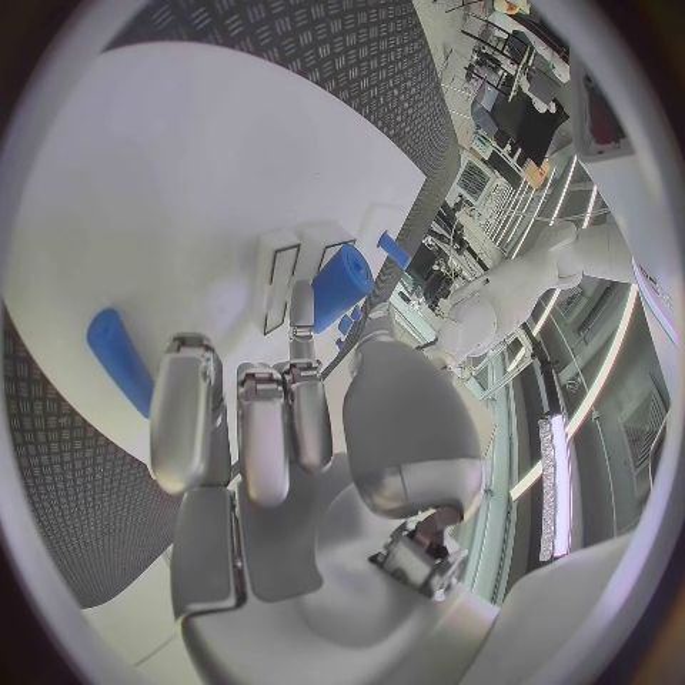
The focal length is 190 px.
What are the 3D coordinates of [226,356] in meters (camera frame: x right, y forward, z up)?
(-0.078, 0.123, -0.008)

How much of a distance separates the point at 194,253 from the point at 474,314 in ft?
1.233

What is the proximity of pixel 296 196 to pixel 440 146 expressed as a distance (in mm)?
284

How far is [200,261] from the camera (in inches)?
2.80

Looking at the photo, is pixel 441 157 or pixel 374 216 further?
pixel 441 157

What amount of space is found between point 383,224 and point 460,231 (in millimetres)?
614

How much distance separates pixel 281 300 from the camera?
124 millimetres

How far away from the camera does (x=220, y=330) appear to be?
10.6cm

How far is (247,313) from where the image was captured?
118 mm

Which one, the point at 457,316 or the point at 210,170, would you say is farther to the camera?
the point at 457,316

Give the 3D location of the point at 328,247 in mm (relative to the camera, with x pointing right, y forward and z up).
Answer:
(-5, 121, 50)

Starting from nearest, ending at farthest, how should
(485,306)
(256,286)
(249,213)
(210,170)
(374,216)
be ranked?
(210,170)
(249,213)
(256,286)
(374,216)
(485,306)

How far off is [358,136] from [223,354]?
15.0cm

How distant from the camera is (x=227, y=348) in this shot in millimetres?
121

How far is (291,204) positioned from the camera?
9.6 cm

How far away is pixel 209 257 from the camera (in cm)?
7.4

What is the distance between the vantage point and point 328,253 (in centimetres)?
12.6

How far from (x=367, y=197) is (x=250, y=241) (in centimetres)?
11.5

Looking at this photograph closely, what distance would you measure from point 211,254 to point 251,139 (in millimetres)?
44

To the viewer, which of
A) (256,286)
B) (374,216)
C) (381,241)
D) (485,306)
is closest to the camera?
(256,286)

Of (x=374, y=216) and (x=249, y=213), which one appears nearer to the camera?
(x=249, y=213)

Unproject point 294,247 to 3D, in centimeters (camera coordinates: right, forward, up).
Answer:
(-2.3, 10.1, 4.2)

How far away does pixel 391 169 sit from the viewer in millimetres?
155
